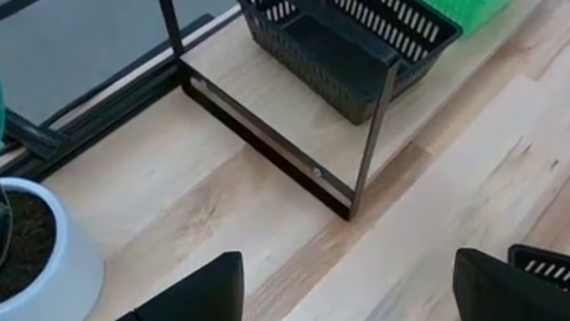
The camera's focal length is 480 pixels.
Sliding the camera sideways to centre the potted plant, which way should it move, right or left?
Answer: Left.
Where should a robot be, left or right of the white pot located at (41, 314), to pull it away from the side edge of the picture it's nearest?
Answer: Right.
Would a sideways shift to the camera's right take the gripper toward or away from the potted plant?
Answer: Away from.
